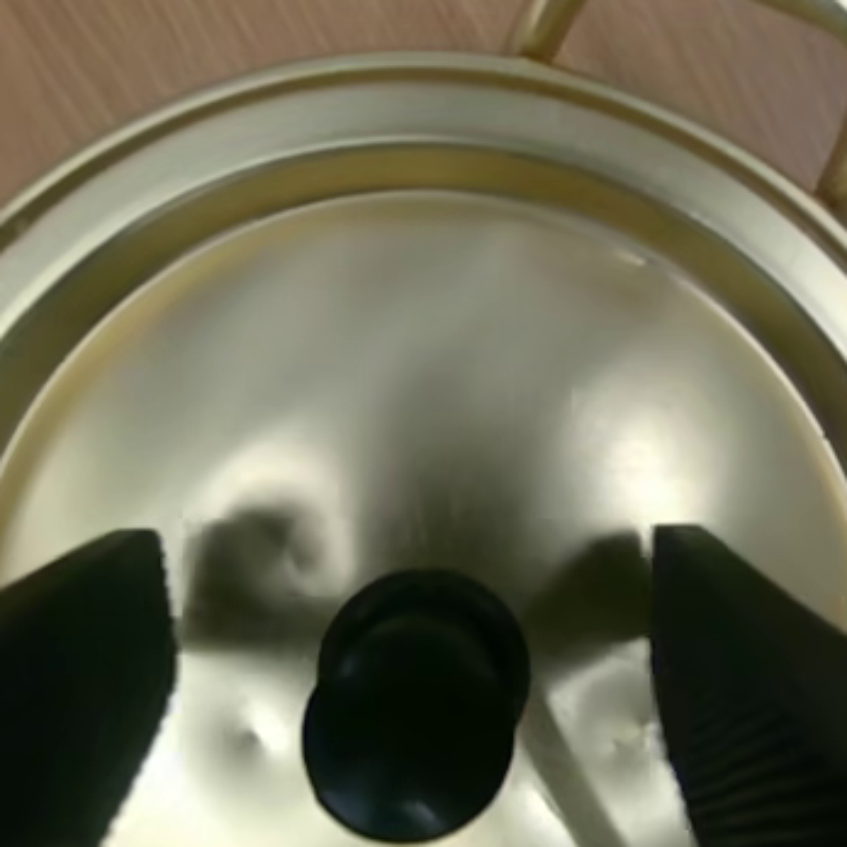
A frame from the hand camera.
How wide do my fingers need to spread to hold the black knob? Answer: About 2.4 centimetres.
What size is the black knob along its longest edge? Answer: About 3.4 centimetres.
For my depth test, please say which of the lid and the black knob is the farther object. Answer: The lid.
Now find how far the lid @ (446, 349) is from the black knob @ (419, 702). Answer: About 5.1 centimetres.
